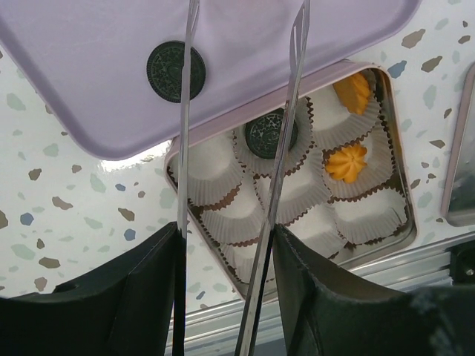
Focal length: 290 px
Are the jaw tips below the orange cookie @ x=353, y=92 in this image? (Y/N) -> Y.
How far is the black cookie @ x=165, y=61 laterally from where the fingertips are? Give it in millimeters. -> left 50
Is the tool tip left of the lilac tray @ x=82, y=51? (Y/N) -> N.
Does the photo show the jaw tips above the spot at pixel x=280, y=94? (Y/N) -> N.
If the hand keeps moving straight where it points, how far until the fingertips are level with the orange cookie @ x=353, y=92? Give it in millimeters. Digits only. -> 117
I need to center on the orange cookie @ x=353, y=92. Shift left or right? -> right
